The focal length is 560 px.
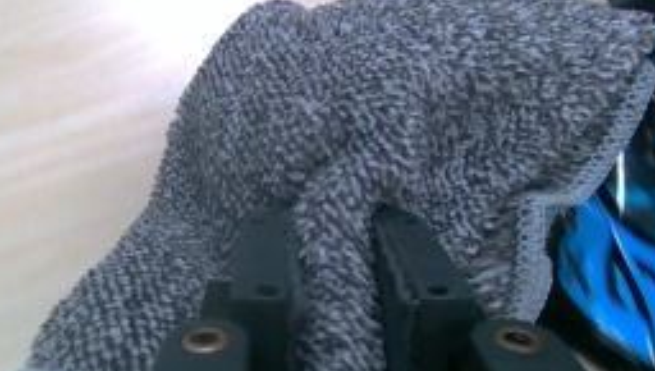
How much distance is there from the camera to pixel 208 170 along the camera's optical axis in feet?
0.362

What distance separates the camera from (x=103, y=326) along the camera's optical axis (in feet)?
0.308

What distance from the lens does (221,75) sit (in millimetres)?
112

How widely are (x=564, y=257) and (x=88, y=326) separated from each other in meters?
0.122

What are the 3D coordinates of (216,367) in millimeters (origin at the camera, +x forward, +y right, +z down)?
(62, -13, 21)

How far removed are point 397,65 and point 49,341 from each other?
0.080 m

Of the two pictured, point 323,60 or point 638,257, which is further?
point 638,257

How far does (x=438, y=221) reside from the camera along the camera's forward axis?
0.330 feet

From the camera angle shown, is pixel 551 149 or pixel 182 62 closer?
pixel 551 149

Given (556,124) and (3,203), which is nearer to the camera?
(556,124)

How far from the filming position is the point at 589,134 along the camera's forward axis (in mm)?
104

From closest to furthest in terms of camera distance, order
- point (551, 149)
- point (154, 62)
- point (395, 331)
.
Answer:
point (395, 331), point (551, 149), point (154, 62)

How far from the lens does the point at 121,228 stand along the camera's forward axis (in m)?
0.167

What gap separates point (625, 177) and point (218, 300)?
13.8 cm

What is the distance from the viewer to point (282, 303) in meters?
0.072

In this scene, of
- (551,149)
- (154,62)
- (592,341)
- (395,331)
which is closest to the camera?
(395,331)

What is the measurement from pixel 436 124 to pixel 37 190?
0.441 feet

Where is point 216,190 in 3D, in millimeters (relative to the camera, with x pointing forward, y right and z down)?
(109, -22, 1)

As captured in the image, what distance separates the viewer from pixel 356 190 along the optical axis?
0.317ft

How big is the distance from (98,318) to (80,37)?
15.8cm

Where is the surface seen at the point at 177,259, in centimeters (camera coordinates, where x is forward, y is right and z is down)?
(10.6, -3.0, 1.5)

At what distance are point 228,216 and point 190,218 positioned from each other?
1.4 cm

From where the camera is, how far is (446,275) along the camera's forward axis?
79 mm
